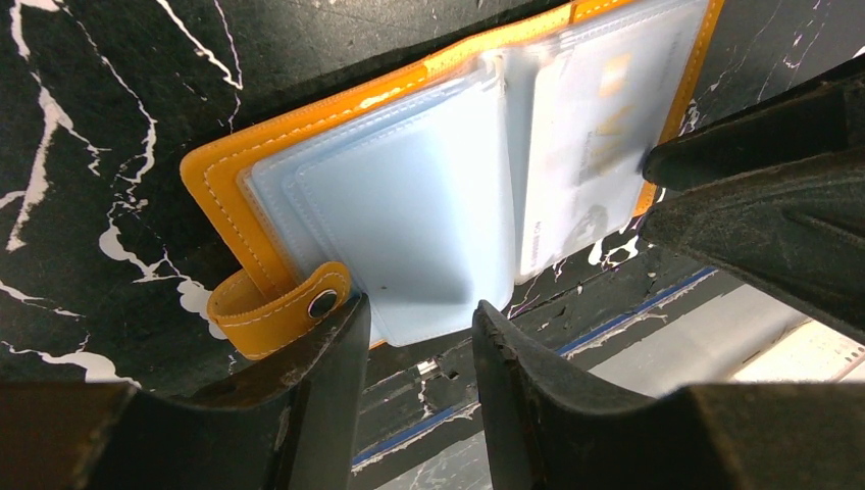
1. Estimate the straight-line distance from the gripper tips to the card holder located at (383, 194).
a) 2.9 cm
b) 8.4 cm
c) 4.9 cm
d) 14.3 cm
c
